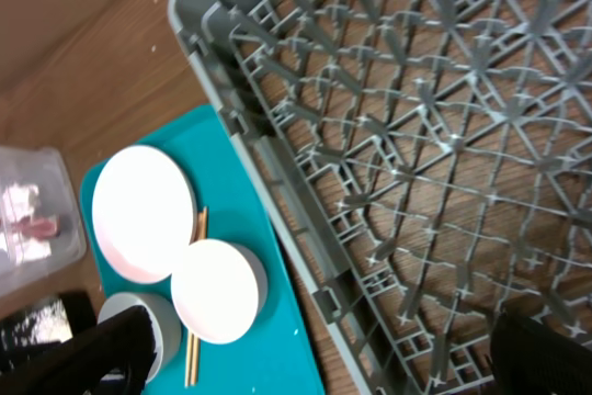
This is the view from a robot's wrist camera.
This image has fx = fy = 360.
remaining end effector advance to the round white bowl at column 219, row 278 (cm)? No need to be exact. 28
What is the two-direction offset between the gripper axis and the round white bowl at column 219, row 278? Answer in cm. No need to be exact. 13 to the left; 20 down
